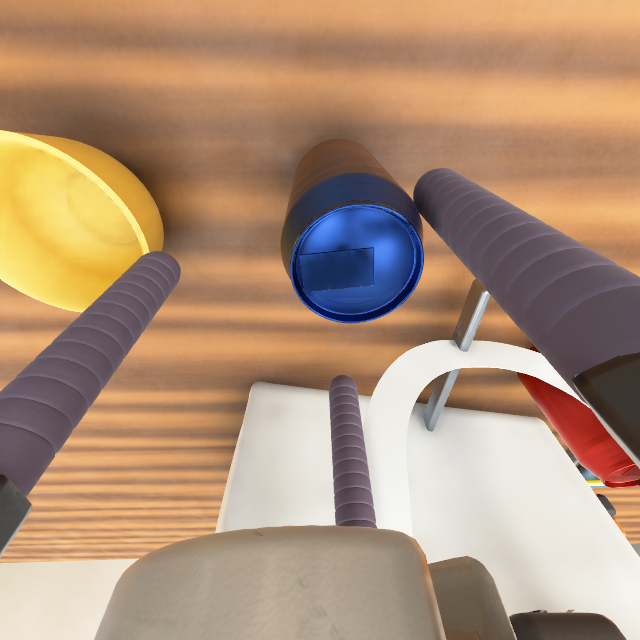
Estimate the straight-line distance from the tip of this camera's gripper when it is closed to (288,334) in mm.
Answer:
120

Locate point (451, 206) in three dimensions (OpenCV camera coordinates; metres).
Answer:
(0.036, -0.031, 0.079)

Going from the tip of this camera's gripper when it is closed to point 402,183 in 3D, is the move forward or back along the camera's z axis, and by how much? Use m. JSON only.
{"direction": "forward", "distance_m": 0.039}

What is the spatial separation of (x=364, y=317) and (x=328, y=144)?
92mm

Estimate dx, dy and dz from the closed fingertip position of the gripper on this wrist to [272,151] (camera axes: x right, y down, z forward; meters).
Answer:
(-0.023, -0.084, 0.027)

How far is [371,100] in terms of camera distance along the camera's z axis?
15.4 cm

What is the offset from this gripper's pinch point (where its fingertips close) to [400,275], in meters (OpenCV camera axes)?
(0.031, -0.001, -0.043)

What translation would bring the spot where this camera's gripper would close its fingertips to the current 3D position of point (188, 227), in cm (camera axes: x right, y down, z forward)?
(-8.4, -4.9, 5.3)

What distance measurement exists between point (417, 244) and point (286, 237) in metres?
0.042

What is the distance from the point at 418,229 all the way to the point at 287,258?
0.144 feet

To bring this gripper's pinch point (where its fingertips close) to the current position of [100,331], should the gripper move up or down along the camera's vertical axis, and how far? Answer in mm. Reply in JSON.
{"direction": "down", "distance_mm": 17}

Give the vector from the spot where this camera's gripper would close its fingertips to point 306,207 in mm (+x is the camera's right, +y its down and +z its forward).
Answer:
(0, -21, -51)

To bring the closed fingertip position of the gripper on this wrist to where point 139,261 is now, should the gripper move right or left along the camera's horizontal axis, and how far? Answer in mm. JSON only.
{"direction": "left", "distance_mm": 66}

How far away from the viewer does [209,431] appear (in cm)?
34.8

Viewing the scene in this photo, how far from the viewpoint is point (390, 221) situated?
86 mm

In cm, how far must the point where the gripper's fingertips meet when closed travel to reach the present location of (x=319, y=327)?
11.2

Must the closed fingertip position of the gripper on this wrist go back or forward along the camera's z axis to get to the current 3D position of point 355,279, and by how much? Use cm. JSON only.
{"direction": "back", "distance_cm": 4.3}

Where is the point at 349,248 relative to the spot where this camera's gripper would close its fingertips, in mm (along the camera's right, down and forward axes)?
(14, -9, -49)

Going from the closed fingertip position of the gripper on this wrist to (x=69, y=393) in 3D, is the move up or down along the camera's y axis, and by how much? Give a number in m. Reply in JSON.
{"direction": "down", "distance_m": 0.031}

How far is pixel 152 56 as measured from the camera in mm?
141
